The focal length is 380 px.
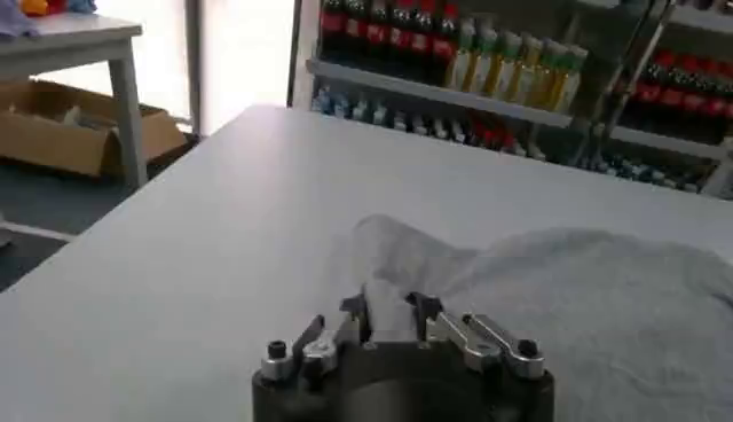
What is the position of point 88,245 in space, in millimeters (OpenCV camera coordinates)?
(-171, 18, 230)

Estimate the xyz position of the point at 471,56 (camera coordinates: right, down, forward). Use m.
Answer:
(0.332, -0.509, 1.207)

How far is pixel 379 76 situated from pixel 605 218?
3.059 ft

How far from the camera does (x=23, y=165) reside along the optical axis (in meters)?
1.67

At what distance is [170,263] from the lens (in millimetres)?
231

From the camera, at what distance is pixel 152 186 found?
0.972 ft

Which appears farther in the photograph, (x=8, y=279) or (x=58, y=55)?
(x=8, y=279)

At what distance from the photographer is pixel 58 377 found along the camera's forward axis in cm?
16.0

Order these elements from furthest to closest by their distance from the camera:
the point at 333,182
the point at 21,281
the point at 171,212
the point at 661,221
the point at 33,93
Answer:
the point at 33,93 → the point at 661,221 → the point at 333,182 → the point at 171,212 → the point at 21,281

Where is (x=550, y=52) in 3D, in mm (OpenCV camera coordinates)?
(584, -523, 1200)

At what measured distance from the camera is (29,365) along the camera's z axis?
0.16 meters

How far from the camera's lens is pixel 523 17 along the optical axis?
1451 millimetres

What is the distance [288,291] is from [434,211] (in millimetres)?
176

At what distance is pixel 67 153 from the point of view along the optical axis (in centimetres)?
161.2

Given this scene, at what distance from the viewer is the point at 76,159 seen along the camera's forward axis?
161.8 cm

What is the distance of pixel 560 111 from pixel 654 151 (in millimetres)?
550

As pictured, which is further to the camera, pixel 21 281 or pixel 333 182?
pixel 333 182

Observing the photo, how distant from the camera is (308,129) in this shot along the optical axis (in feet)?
1.56

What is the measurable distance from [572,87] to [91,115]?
2.25 m

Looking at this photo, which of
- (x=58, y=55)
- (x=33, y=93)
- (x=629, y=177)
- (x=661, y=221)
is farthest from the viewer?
(x=33, y=93)

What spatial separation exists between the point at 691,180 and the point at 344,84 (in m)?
1.35

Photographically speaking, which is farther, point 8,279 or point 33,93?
point 33,93

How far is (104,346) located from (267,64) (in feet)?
6.35
